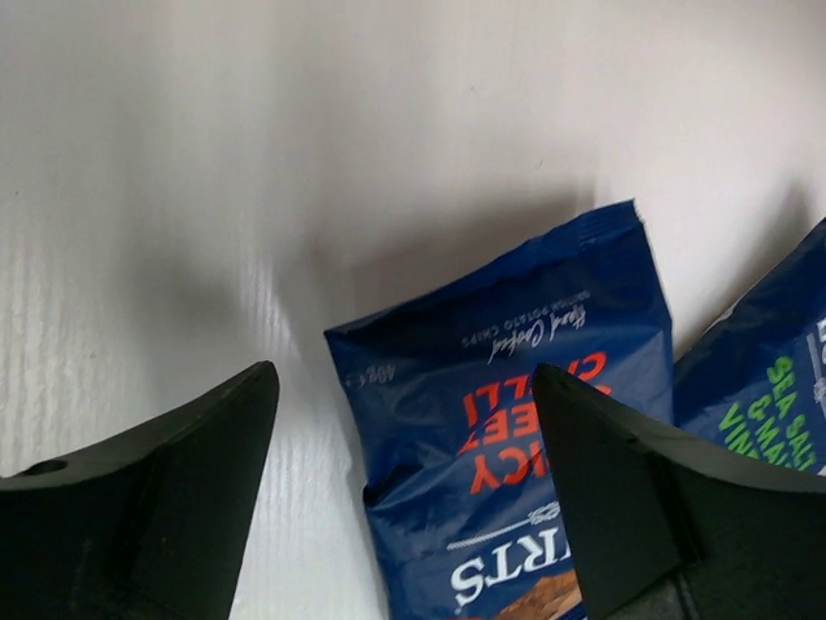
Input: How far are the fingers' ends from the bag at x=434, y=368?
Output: 8 mm from the fingertips.
